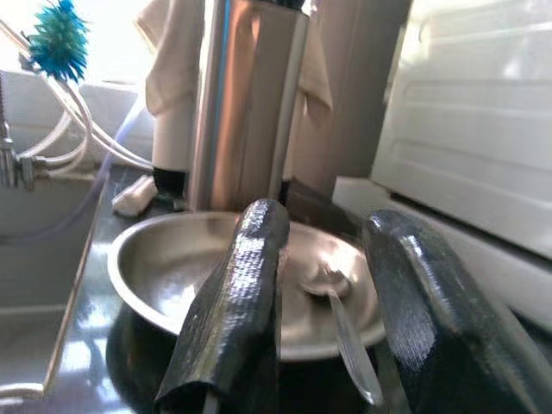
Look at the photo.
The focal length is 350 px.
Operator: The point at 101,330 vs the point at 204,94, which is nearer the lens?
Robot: the point at 101,330
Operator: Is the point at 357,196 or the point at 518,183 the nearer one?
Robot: the point at 518,183
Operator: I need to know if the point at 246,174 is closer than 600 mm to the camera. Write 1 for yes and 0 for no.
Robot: 1
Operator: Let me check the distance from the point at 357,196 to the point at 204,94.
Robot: 318 mm
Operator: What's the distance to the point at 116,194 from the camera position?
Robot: 413 mm
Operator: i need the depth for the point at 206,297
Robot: 61 mm
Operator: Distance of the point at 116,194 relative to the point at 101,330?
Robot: 252 mm
